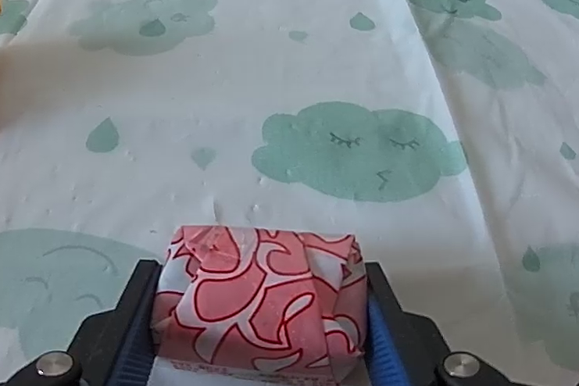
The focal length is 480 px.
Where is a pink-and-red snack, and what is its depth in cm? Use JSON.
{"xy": [267, 305], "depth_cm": 9.7}
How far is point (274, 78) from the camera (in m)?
0.18
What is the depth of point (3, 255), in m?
0.13
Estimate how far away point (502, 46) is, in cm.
19.9
